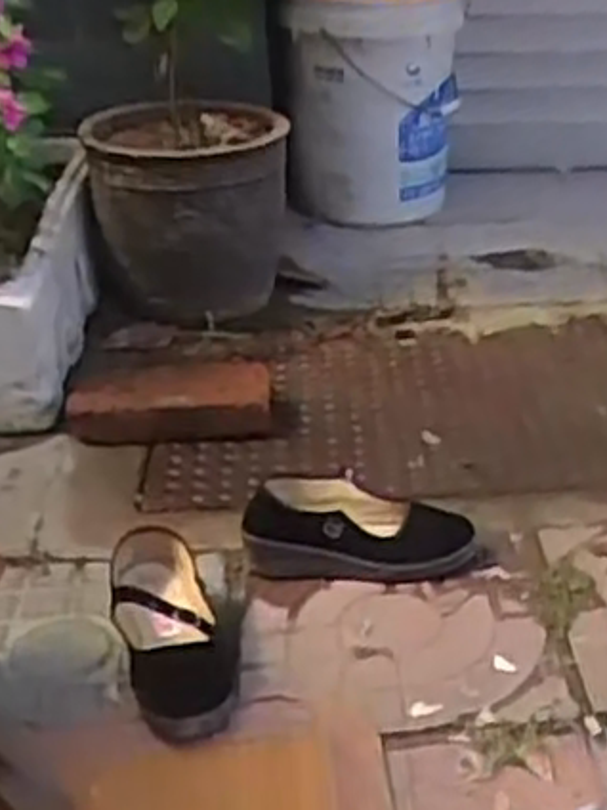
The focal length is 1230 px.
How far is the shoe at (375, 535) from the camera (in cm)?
125.0
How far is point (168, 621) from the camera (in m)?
1.050
